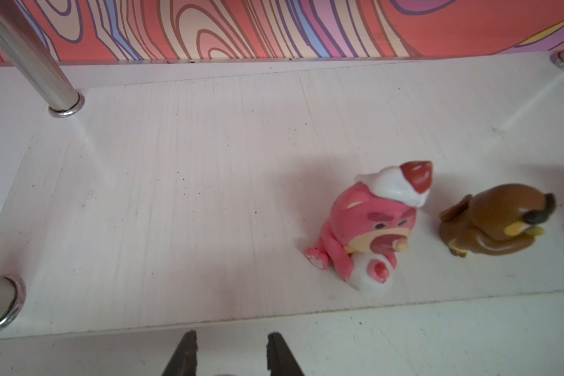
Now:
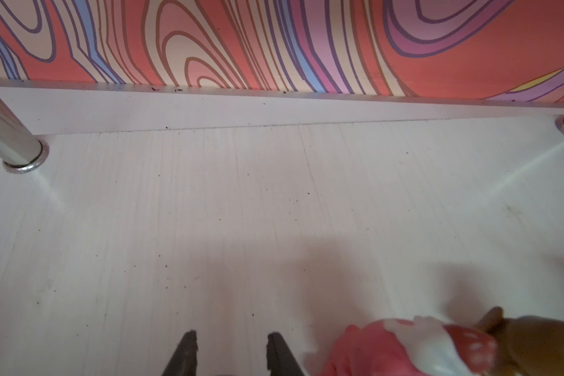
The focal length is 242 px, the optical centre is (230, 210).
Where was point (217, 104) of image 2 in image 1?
[226, 70]
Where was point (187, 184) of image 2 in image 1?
[199, 120]
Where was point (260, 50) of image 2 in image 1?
[266, 18]
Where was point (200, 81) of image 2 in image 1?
[211, 53]
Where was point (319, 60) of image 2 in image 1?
[322, 24]
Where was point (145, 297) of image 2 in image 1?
[167, 201]
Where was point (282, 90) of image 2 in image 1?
[288, 57]
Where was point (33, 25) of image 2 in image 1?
[64, 8]
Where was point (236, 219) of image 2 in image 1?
[242, 145]
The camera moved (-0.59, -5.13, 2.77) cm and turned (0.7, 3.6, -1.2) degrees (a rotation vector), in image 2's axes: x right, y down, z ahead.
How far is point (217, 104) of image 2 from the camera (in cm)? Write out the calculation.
Same point in image 1: (226, 70)
Lens distortion: small, but non-square pixels can throw off triangulation
Depth by eye ≈ 31.1 cm
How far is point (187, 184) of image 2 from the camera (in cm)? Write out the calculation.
Same point in image 1: (199, 120)
Lens distortion: small, but non-square pixels can throw off triangulation
Depth by eye ≈ 17.4 cm
